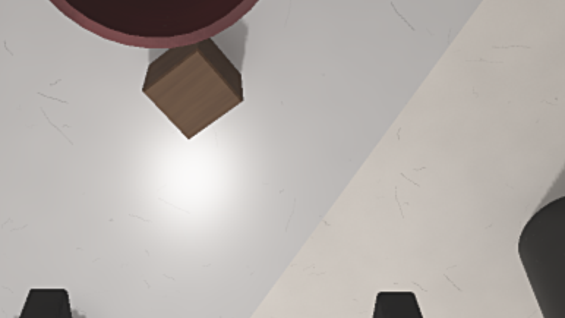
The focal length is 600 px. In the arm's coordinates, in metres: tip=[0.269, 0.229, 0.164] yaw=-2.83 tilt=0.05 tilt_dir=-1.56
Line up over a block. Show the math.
Block: at (193, 85)
Where the gripper would land: (220, 89)
Offset right in the image ~ -0.011 m
Offset up in the image ~ 0.015 m
Image right, in the arm's axes = (cos(yaw), sin(yaw)) = (cos(-2.83), sin(-2.83)) = (-0.952, -0.307)
Image up, in the arm's axes = (-sin(yaw), cos(yaw)) = (0.307, -0.952)
Move = offset right * image right + offset up * image up = -0.011 * (-0.952, -0.307) + 0.015 * (0.307, -0.952) = (0.015, -0.011) m
Goal = tip + move = (0.269, 0.229) + (0.015, -0.011) = (0.284, 0.218) m
Distance to move = sqrt(0.015**2 + (-0.011)**2) = 0.019 m
Lined up before moving (within 0.02 m)? 0.019 < 0.02, so yes
